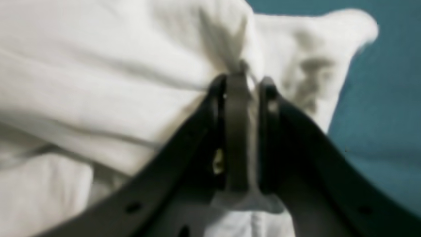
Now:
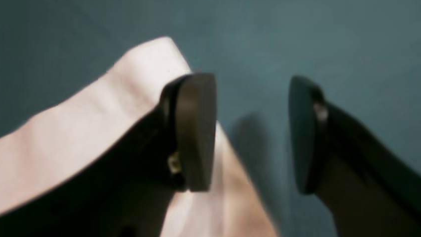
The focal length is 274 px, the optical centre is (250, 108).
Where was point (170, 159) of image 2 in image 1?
on the gripper
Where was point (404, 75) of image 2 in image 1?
out of view
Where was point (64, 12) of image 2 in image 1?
out of view
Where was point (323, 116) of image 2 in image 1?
on the gripper
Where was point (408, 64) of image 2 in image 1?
out of view
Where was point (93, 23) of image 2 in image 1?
out of view
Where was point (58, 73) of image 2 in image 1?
out of view
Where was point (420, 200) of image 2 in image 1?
on the gripper
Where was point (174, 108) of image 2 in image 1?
on the gripper
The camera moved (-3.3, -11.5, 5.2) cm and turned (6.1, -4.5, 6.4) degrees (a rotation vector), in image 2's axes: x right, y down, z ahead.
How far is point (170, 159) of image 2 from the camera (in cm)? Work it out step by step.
Match in image 1: it moves with the camera, so can't triangulate
Depth by eye: about 9.2 cm
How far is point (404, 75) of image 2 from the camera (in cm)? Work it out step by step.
Match in image 1: out of view, so can't triangulate
Depth by eye: about 13.7 cm
